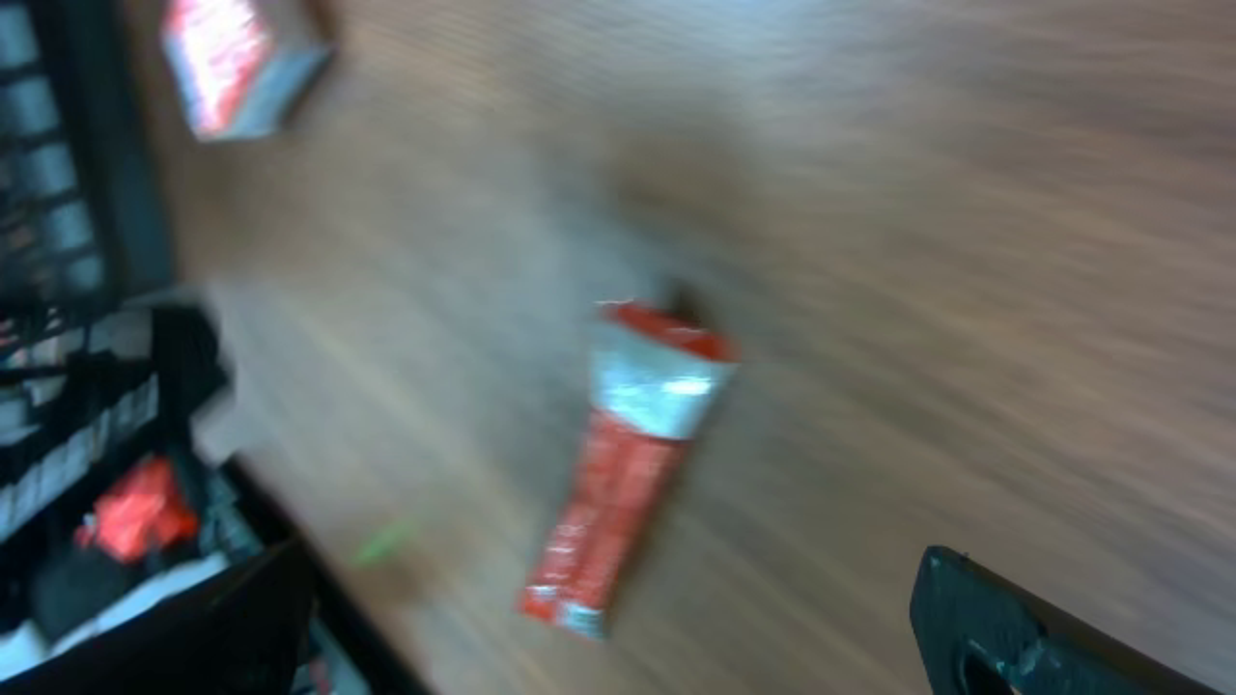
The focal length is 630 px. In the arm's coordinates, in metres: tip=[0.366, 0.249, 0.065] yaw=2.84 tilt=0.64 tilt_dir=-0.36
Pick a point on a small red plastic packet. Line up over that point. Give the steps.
Small red plastic packet: at (663, 363)
Spot straight below the gripper: (803, 394)
Error right in the image: about -0.037 m
Error up in the image: about 0.000 m
Image right, in the arm's axes = (cos(yaw), sin(yaw)) = (cos(2.84), sin(2.84)) = (-0.955, 0.297)
Image up, in the arm's axes = (-sin(yaw), cos(yaw)) = (-0.297, -0.955)
Move = error right * image right + error up * image up = -0.037 * (-0.955, 0.297) + 0.000 * (-0.297, -0.955) = (0.035, -0.011) m
Target = tip + move = (0.366, 0.249) + (0.035, -0.011) = (0.401, 0.238) m
Length of the move = sqrt(0.035^2 + (-0.011)^2) = 0.037 m
Lined up before the move (within 0.02 m)? 0.037 >= 0.02, so no
